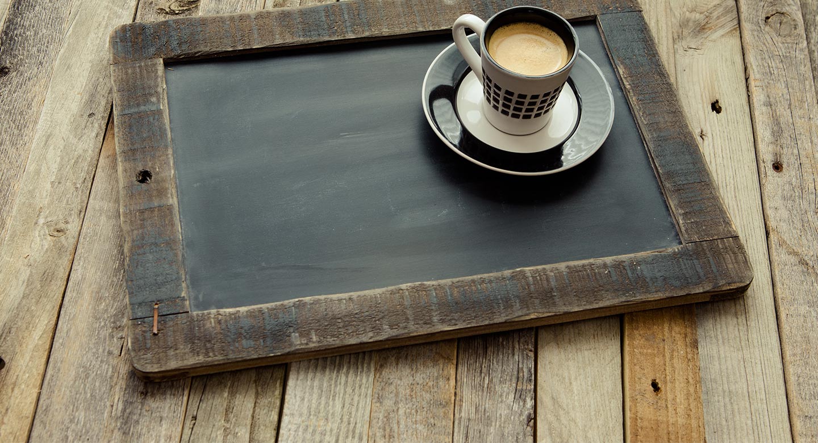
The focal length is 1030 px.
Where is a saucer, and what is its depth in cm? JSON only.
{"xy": [517, 150], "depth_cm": 65.7}
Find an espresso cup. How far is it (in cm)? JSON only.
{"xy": [517, 65], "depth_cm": 63.5}
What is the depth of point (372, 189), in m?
0.656
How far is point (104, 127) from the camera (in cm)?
72.0
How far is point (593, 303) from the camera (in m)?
0.626
